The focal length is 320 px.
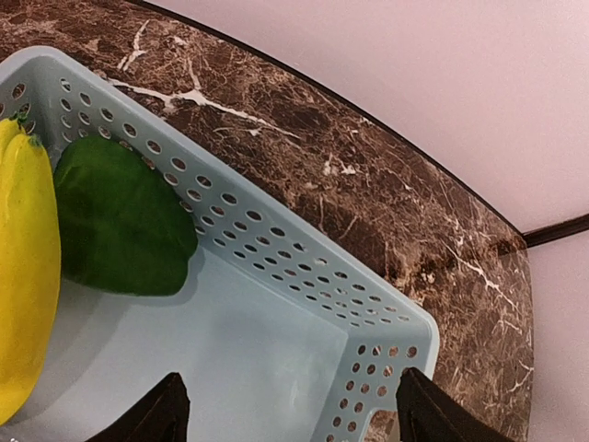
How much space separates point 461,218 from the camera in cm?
41.7

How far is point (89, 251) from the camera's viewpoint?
11.5 centimetres

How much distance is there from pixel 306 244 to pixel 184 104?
0.157 meters

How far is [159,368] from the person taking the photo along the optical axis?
0.549ft

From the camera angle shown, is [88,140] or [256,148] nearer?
[88,140]

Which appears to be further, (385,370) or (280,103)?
(280,103)

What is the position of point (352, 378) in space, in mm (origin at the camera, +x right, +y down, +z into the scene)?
(48, 113, 206)

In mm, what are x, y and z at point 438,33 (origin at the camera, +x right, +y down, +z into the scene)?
(159, -197, 263)

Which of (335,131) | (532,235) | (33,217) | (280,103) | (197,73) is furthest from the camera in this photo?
(532,235)

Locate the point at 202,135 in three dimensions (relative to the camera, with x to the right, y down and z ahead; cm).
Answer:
(-6.5, -6.7, 23.3)

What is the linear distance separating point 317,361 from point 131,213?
17.3 cm

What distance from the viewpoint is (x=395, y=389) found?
17.3 centimetres

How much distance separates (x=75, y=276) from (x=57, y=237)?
34mm

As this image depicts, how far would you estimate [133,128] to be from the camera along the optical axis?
12.9 cm

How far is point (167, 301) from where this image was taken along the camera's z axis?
7.21 inches

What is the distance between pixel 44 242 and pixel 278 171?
0.656ft

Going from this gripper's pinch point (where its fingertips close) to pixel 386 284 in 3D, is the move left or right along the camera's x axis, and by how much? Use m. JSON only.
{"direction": "right", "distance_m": 0.054}

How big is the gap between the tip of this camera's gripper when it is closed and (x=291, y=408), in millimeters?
136

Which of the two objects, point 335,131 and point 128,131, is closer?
point 128,131

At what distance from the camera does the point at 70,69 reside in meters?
0.108

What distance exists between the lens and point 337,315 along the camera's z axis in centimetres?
22.4

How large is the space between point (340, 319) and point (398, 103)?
27.8 centimetres

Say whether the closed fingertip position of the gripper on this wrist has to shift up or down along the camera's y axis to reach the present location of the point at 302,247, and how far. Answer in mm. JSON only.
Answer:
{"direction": "up", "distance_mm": 41}

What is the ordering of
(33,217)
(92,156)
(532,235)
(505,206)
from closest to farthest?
(33,217)
(92,156)
(505,206)
(532,235)

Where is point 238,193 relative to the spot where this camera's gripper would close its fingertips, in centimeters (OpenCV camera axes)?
(-2.4, -6.7, 5.2)

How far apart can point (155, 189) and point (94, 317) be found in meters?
0.088

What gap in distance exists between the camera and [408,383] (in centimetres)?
8.4
